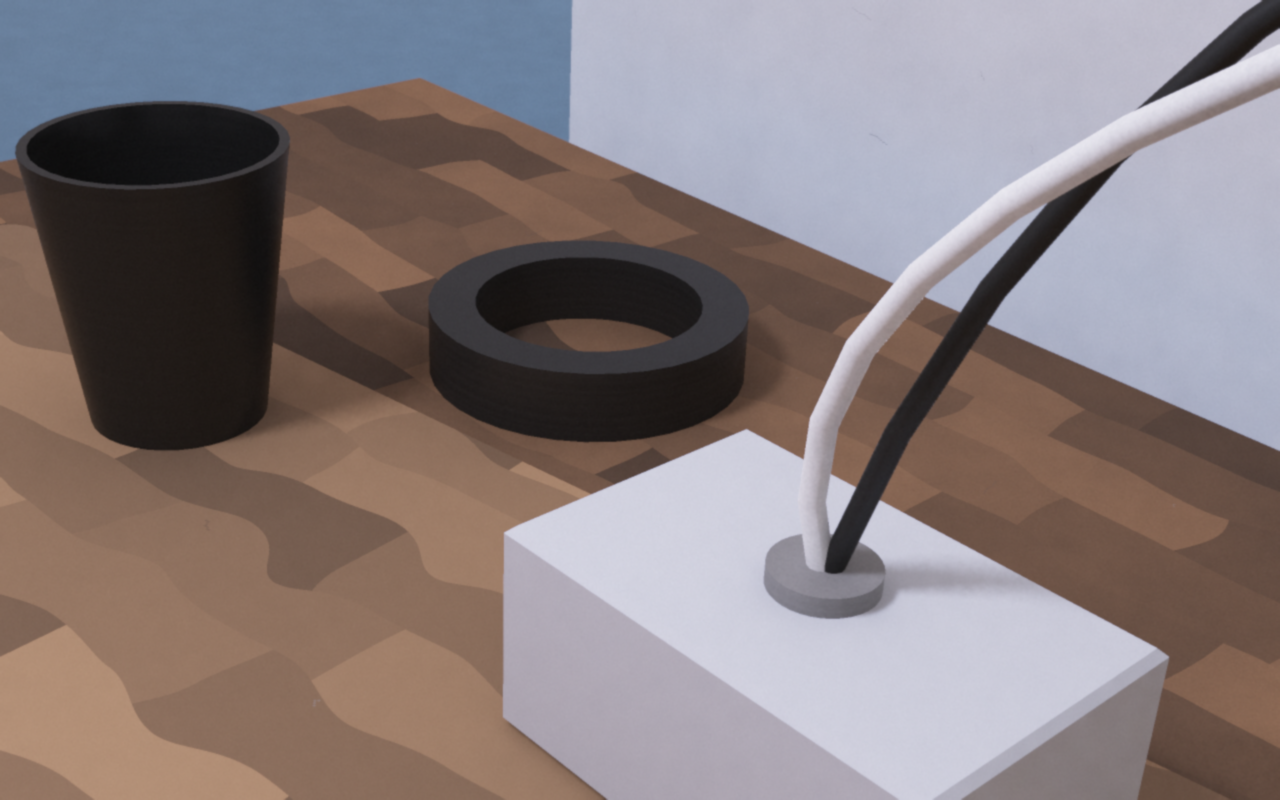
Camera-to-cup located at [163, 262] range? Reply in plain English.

In camera coordinates, the cup located at [163, 262] has a depth of 47.9 centimeters.

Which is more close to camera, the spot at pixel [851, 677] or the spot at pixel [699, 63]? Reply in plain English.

In the comparison between the spot at pixel [851, 677] and the spot at pixel [699, 63], the closer to the camera is the spot at pixel [851, 677].

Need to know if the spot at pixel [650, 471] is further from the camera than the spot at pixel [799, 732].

yes

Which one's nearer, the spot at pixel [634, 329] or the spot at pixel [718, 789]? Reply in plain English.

Comparing the spot at pixel [634, 329] and the spot at pixel [718, 789], the smaller distance from the camera belongs to the spot at pixel [718, 789].

